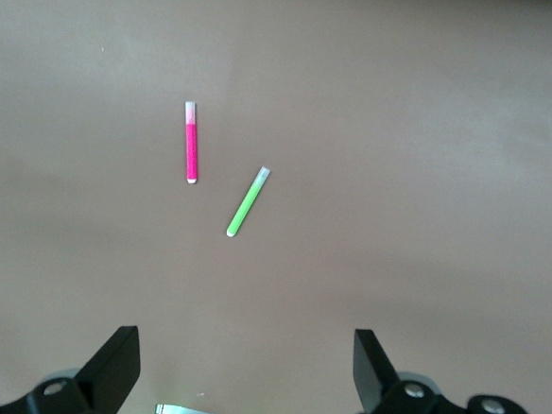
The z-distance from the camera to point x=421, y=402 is 3.9 inches.
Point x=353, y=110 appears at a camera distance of 23.5 inches.
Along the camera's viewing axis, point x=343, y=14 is 22.5 inches out.
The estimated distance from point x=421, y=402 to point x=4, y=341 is 32.8 inches.
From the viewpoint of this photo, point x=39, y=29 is 23.2 inches away.
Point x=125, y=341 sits 5.4 inches from the camera.
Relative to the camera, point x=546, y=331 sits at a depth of 25.6 inches.
